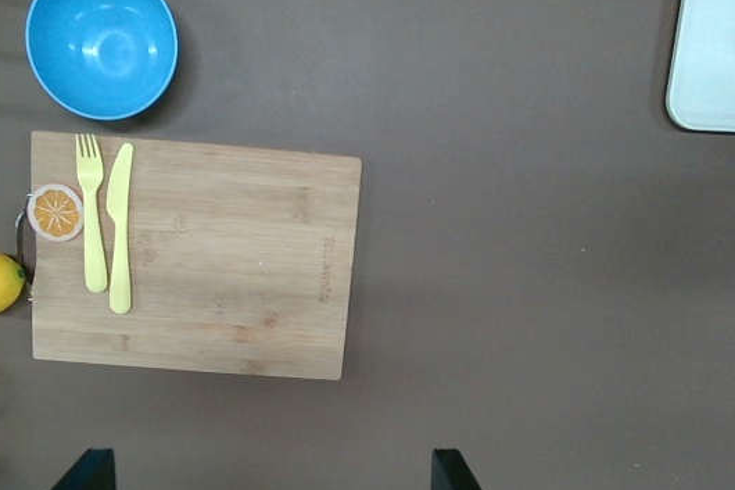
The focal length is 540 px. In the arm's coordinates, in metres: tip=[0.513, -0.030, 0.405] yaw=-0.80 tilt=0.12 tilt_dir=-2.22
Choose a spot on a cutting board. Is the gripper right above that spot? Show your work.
Cutting board: pixel (243, 233)
Where the gripper would land: (290, 238)
Offset right in the image ≈ -0.048 m
Offset up in the image ≈ 0.006 m
Image right, in the arm's axes = (cos(yaw), sin(yaw)) = (cos(-0.80), sin(-0.80)) = (0.697, -0.717)
Image up, in the arm's axes = (-sin(yaw), cos(yaw)) = (0.717, 0.697)
Move = offset right × image right + offset up × image up = -0.048 × (0.697, -0.717) + 0.006 × (0.717, 0.697) = (-0.029, 0.039) m
New position = tip + move = (0.513, -0.030) + (-0.029, 0.039) = (0.484, 0.009) m
Length of the move = √((-0.029)² + 0.039²) = 0.049 m
Lined up (within 0.02 m)? 0.049 ≥ 0.02, so no
